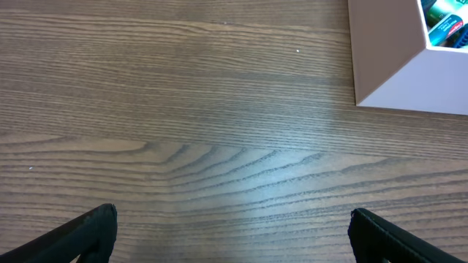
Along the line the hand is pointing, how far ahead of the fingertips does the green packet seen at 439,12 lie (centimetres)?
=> 24.0 centimetres
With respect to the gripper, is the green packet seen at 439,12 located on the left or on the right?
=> Right
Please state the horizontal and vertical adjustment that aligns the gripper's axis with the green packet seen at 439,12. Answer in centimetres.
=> Right 24.0 centimetres, then up 7.7 centimetres
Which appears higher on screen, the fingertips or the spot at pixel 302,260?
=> The fingertips
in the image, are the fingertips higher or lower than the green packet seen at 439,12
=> Lower
